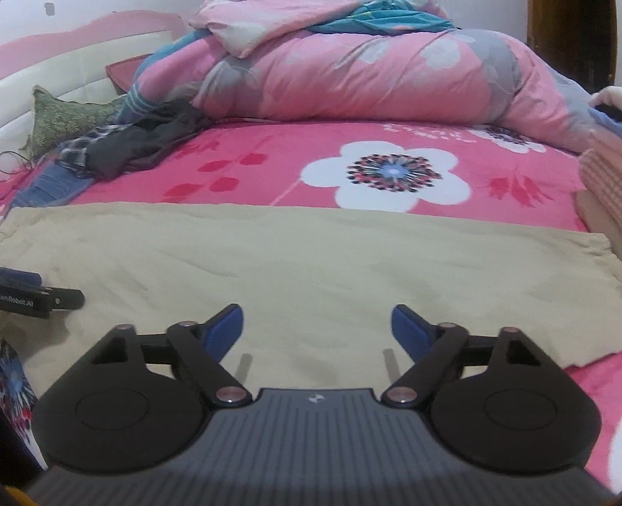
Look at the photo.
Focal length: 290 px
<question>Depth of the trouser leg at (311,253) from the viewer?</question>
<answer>10.0 inches.</answer>
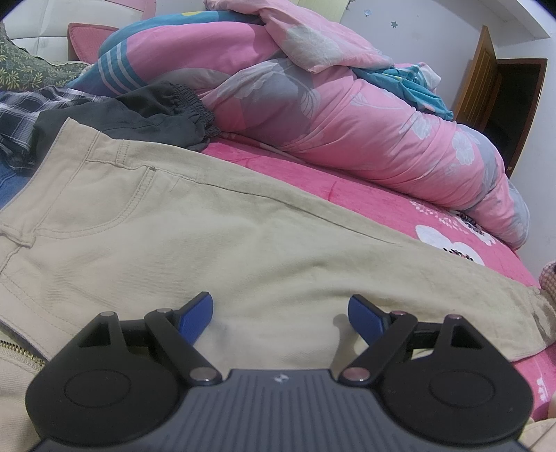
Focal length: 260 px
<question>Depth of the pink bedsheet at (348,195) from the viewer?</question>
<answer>16.1 inches.</answer>
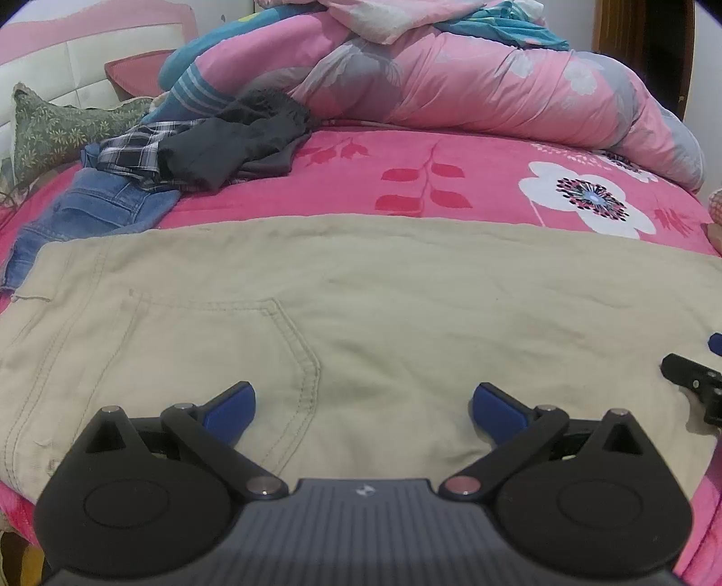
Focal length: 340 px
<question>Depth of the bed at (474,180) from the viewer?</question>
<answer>16.0 inches.</answer>
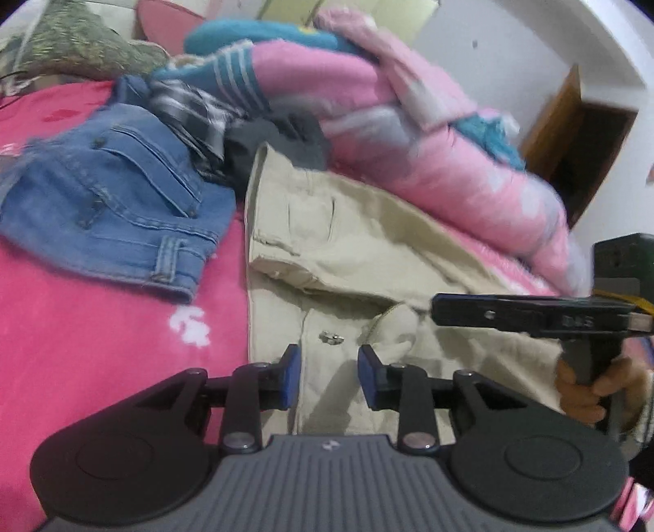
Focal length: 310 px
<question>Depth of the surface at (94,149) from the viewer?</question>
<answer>6.7 inches.</answer>
